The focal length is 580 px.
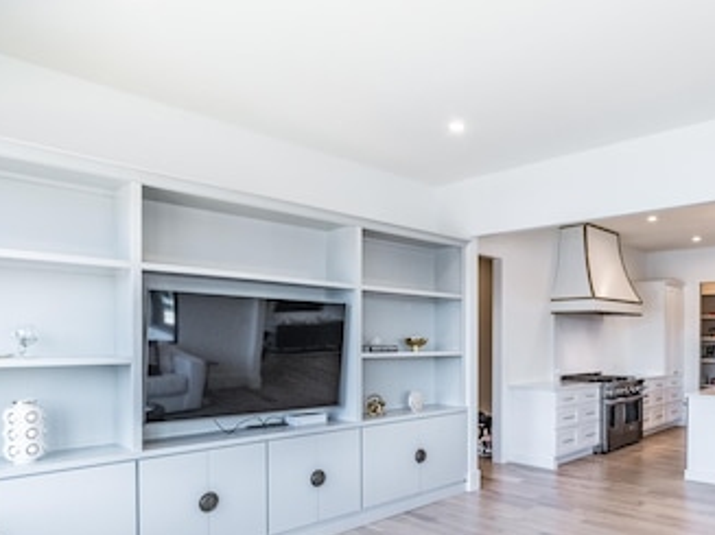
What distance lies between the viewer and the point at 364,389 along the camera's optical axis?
15.2 ft

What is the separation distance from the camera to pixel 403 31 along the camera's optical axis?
285cm

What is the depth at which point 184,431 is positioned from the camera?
3.79 meters

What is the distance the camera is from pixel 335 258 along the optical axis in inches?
181

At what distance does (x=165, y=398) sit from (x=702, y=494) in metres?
4.25

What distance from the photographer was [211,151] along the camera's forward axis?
4.14 meters

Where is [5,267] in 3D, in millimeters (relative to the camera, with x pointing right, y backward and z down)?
(-1743, -3373, 37)

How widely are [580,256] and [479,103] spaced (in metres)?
3.44

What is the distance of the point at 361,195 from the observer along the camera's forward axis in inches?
194

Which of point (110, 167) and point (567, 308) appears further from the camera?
point (567, 308)

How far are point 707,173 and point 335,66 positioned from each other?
7.79ft

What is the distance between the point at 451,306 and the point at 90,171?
2.98 meters

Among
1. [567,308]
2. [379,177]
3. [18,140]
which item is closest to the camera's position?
[18,140]

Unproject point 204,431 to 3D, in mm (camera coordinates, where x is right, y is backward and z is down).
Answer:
(-944, -3851, 1074)

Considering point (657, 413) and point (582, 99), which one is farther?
point (657, 413)

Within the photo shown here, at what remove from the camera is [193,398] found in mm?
3599

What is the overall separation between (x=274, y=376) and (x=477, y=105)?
2.17 m

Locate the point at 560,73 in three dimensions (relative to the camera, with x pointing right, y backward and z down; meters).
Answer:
(1.11, -3.10, -1.03)

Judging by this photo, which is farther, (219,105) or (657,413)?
(657,413)

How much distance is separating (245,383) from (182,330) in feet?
1.73

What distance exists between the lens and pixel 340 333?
4.30 meters

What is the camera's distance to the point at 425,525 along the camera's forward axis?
397 cm

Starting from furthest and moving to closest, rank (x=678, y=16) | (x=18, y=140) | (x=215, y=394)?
1. (x=215, y=394)
2. (x=18, y=140)
3. (x=678, y=16)
